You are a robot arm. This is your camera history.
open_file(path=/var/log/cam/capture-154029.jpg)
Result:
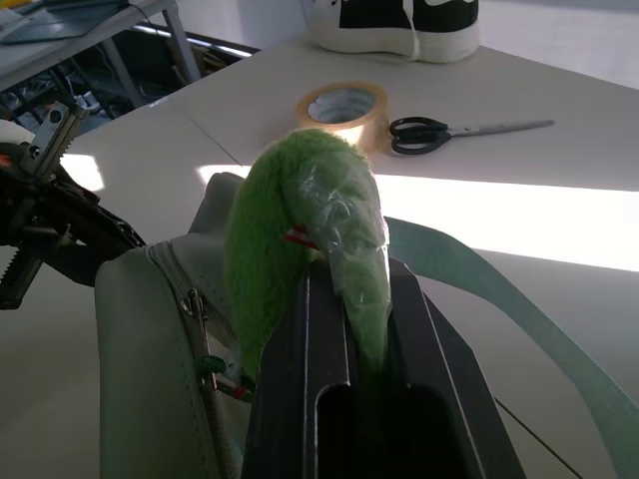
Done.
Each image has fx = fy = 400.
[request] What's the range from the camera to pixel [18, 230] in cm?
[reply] The depth at pixel [18, 230] is 18.7 cm.
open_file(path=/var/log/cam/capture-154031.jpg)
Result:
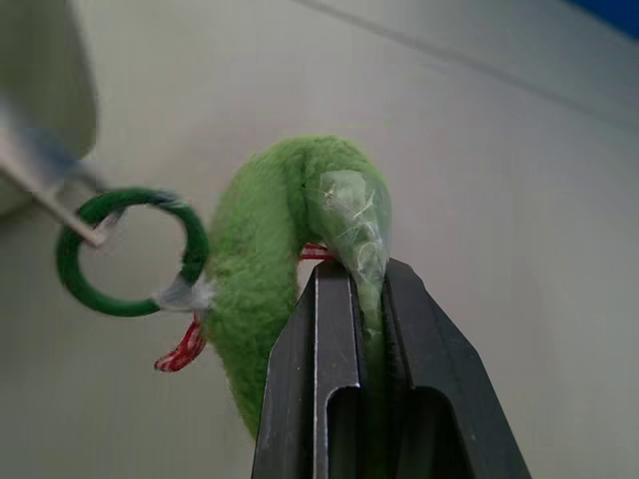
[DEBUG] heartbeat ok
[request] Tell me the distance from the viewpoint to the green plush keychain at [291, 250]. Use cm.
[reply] From the viewpoint of this photo, the green plush keychain at [291, 250] is 9.5 cm away.
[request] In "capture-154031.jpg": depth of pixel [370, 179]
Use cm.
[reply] Relative to the camera, pixel [370, 179] sits at a depth of 9.2 cm.
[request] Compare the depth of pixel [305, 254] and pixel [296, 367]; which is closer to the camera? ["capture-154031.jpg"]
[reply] Between pixel [305, 254] and pixel [296, 367], the one more in the foreground is pixel [296, 367].
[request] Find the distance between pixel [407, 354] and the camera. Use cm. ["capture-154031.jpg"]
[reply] Pixel [407, 354] lies at roughly 6.2 cm from the camera.
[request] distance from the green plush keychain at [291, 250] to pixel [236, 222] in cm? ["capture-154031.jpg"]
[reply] The segment joining the green plush keychain at [291, 250] and pixel [236, 222] has a length of 1.5 cm.
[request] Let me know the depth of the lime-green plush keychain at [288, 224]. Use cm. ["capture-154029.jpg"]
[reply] Relative to the camera, the lime-green plush keychain at [288, 224] sits at a depth of 8.7 cm.
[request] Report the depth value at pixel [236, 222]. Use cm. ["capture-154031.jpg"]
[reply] Relative to the camera, pixel [236, 222] sits at a depth of 9.7 cm.
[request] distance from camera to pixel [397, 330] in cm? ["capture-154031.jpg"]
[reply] The camera sees pixel [397, 330] at a depth of 6.6 cm.
